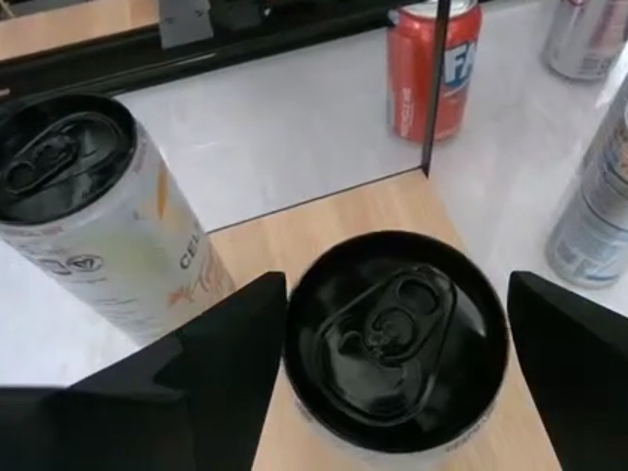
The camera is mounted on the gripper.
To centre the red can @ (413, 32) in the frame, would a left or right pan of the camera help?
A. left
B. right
B
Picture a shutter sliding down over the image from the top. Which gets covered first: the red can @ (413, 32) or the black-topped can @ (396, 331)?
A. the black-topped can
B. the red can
B
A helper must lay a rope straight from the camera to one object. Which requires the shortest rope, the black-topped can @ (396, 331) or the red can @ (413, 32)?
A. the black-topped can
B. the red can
A
